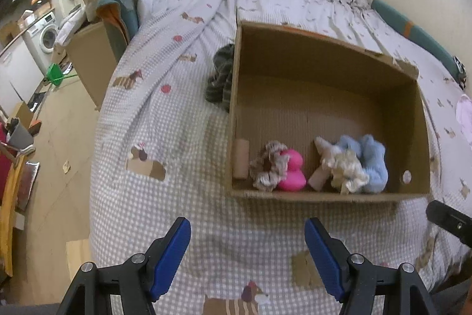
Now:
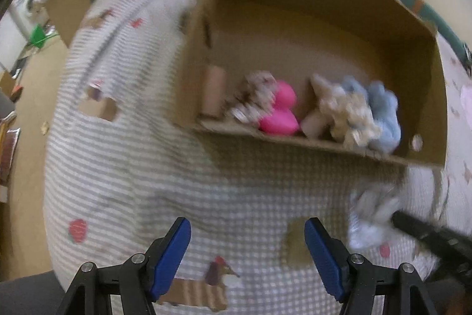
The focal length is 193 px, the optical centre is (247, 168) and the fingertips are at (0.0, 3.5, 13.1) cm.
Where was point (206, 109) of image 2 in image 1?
[238, 173]
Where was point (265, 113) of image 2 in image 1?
[282, 178]
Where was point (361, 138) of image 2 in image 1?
[353, 187]
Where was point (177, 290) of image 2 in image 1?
[220, 307]
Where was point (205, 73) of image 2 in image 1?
[235, 146]
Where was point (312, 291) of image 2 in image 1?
[324, 304]
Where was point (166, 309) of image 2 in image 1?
out of view
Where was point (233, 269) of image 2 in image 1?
[263, 290]
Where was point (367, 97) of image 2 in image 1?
[359, 149]
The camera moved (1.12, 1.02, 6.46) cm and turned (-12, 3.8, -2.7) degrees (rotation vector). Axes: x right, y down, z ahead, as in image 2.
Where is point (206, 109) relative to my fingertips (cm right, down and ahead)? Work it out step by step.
Match in image 1: (238, 173)
Lens distortion: too large to triangulate
Depth by eye ~ 17.3 cm
Right of the camera ~ -3.9 cm
Down from the camera ~ -5.6 cm
From the fingertips = (right, down, depth) - fingertips = (-3.9, -5.6, 17.3) - (0.0, 3.5, 13.1) = (-3.9, -9.1, 4.2) cm
Would closing now pinch that exact spot? no
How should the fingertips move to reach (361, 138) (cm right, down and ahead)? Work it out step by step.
Match in image 1: (353, 187)
Lens distortion: significant, but it mostly cancels in the depth
Without the rotation = (353, 187) rotated by (12, -3.8, 2.7) degrees = (337, 151)
Shift in x = 337 - 361 = -24 px
Pixels from centre = 337 - 247 = 90 px
Depth = (focal length * move right - pixels from centre * move ahead) / shift = (193 * 1.12 - 90 * 6.46) / (-24) = (216.16 - 581.4) / (-24) = -365.24 / (-24) = 15.2 cm
Right of the camera ~ 10.3 cm
Down from the camera ~ -2.7 cm
From the fingertips = (right, down, depth) - fingertips = (10.3, -2.7, 15.2) - (0.0, 3.5, 13.1) = (10.3, -6.2, 2.1) cm
Would closing now pinch that exact spot? no
